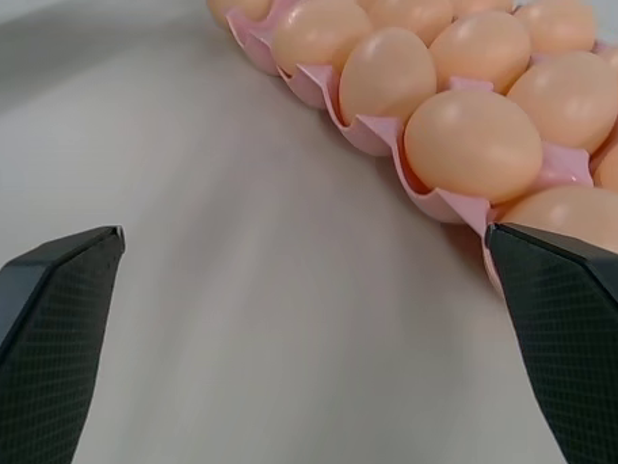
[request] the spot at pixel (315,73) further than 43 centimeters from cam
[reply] no
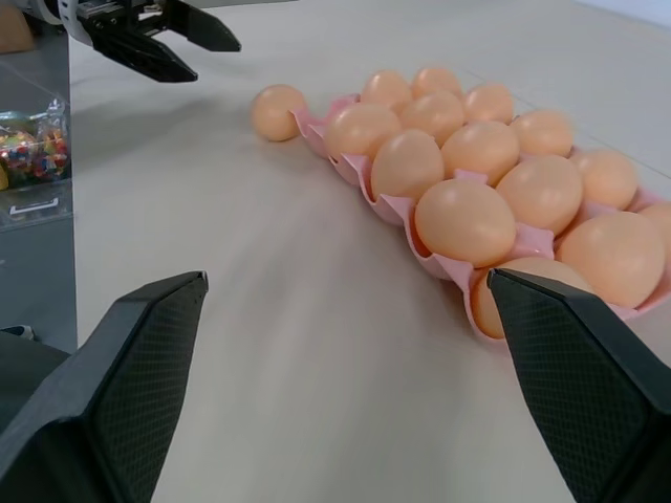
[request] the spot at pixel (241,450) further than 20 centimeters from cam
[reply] no
